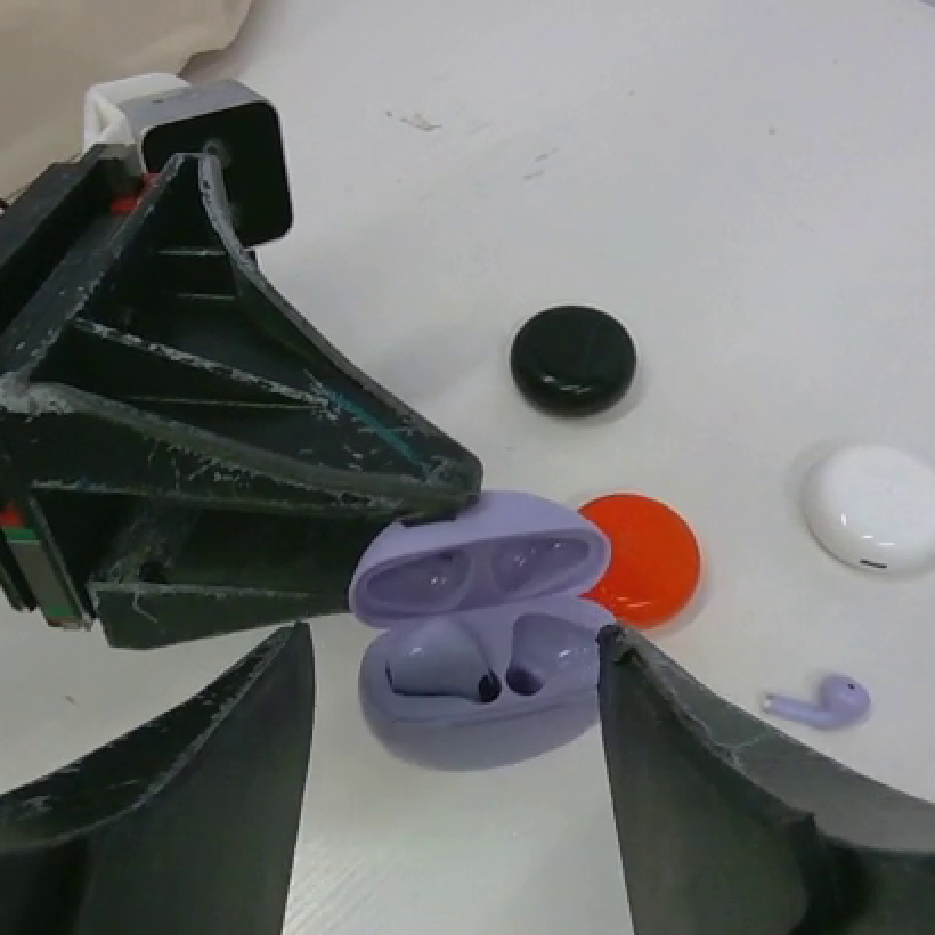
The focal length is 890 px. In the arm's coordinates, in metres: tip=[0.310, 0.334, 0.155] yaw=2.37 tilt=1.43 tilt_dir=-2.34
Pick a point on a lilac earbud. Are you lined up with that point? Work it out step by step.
Lilac earbud: at (844, 698)
Spot straight below the gripper: (456, 651)
Gap right in the image ≈ 0.121 m
Gap up in the image ≈ 0.038 m, after correcting for the viewing angle (in raw pixels, the point is below the landing spot)
Image right, in the arm's axes = (cos(yaw), sin(yaw)) = (cos(2.37), sin(2.37)) = (-0.717, 0.697)
Image up, in the arm's axes = (-sin(yaw), cos(yaw)) = (-0.697, -0.717)
Move = gap right × image right + gap up × image up = 0.121 × (-0.717, 0.697) + 0.038 × (-0.697, -0.717) = (-0.113, 0.057) m
Goal = tip + move = (0.310, 0.334) + (-0.113, 0.057) = (0.197, 0.391) m
Distance to move = √((-0.113)² + 0.057²) = 0.127 m
Lined up (within 0.02 m)? 0.127 ≥ 0.02, so no
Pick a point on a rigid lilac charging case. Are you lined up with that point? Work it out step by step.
Rigid lilac charging case: at (505, 571)
Spot straight below the gripper: (456, 651)
Gap right in the image ≈ 0.009 m
Gap up in the image ≈ 0.015 m
Image right, in the arm's axes = (cos(yaw), sin(yaw)) = (cos(2.37), sin(2.37)) = (-0.717, 0.697)
Image up, in the arm's axes = (-sin(yaw), cos(yaw)) = (-0.697, -0.717)
Move = gap right × image right + gap up × image up = 0.009 × (-0.717, 0.697) + 0.015 × (-0.697, -0.717) = (-0.017, -0.004) m
Goal = tip + move = (0.310, 0.334) + (-0.017, -0.004) = (0.293, 0.330) m
Distance to move = √((-0.017)² + (-0.004)²) = 0.017 m
Lined up (within 0.02 m)? 0.017 < 0.02, so yes
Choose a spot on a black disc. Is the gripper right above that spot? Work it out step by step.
Black disc: at (571, 361)
Spot straight below the gripper: (456, 651)
Gap right in the image ≈ 0.043 m
Gap up in the image ≈ 0.171 m
Image right, in the arm's axes = (cos(yaw), sin(yaw)) = (cos(2.37), sin(2.37)) = (-0.717, 0.697)
Image up, in the arm's axes = (-sin(yaw), cos(yaw)) = (-0.697, -0.717)
Move = gap right × image right + gap up × image up = 0.043 × (-0.717, 0.697) + 0.171 × (-0.697, -0.717) = (-0.150, -0.093) m
Goal = tip + move = (0.310, 0.334) + (-0.150, -0.093) = (0.160, 0.241) m
Distance to move = √((-0.150)² + (-0.093)²) = 0.176 m
Lined up (within 0.02 m)? 0.176 ≥ 0.02, so no
